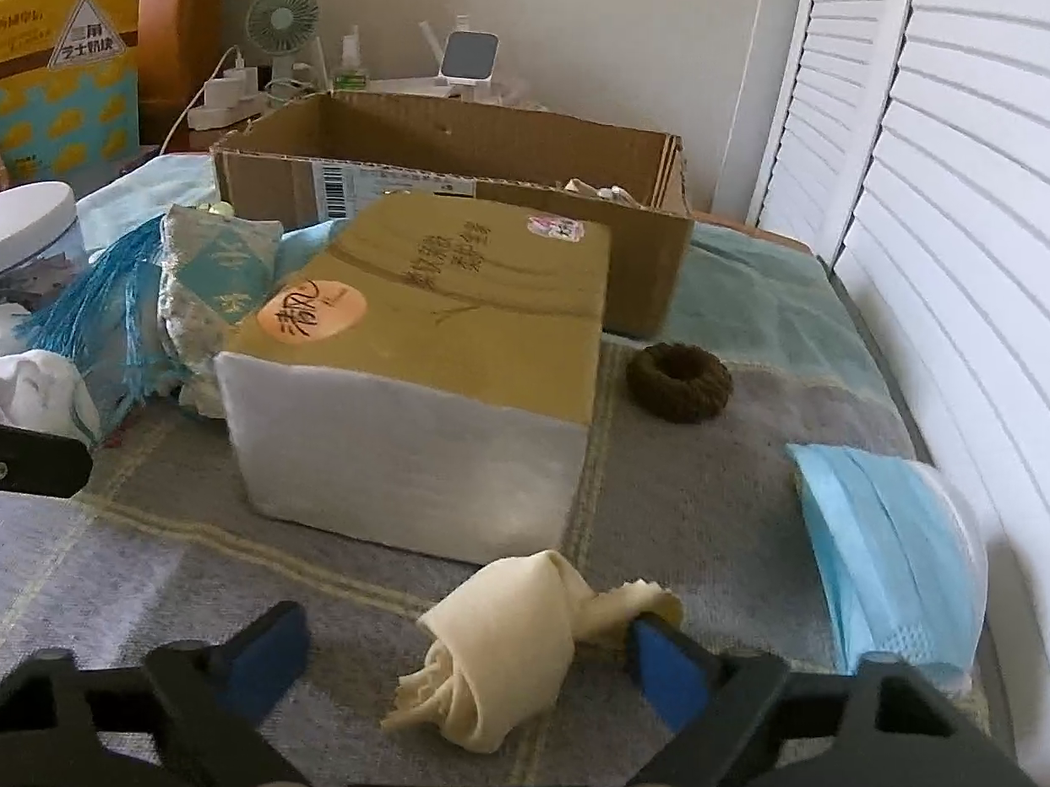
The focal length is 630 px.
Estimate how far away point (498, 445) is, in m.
0.15
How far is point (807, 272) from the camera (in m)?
0.37
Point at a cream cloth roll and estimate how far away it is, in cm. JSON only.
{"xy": [492, 653], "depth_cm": 13.0}
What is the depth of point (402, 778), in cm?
13.4
